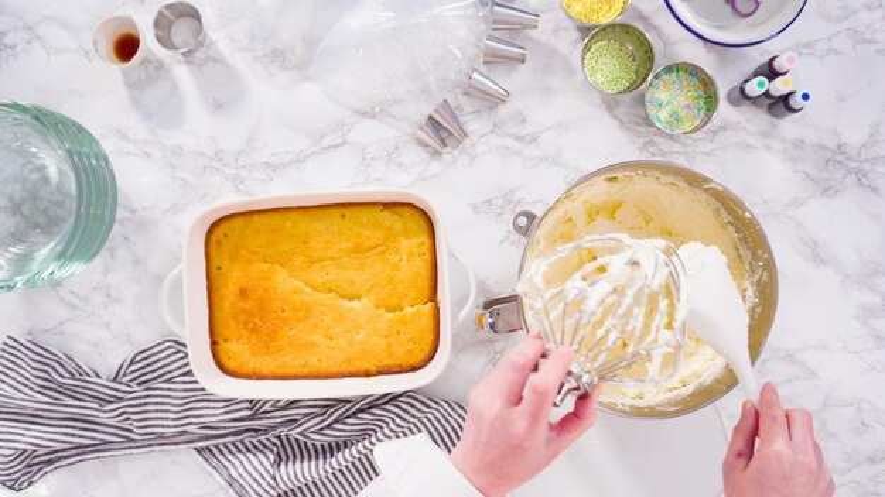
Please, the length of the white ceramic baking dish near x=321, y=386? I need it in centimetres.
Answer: 31.9 centimeters.
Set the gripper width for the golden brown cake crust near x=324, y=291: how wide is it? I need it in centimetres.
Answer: 23.5 centimeters.
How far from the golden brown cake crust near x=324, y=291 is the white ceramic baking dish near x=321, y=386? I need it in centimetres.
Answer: 9.8 centimeters.
